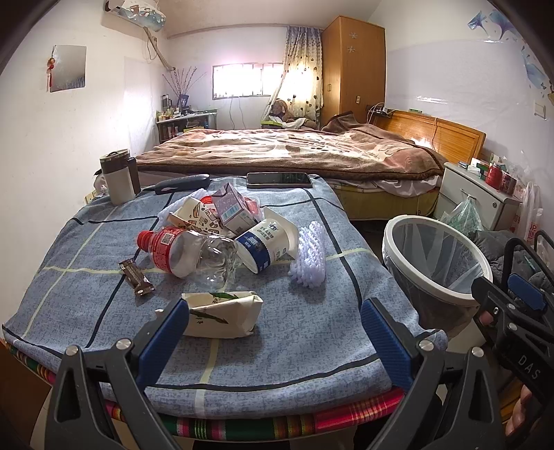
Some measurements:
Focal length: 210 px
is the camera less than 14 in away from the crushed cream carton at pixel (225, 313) Yes
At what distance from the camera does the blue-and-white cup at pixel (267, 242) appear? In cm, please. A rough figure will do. 24 cm
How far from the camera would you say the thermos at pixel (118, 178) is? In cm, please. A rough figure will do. 40 cm
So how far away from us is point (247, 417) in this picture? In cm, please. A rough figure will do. 11 cm
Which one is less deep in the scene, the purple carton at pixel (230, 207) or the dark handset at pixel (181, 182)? The purple carton
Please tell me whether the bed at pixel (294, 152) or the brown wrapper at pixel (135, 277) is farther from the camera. The bed
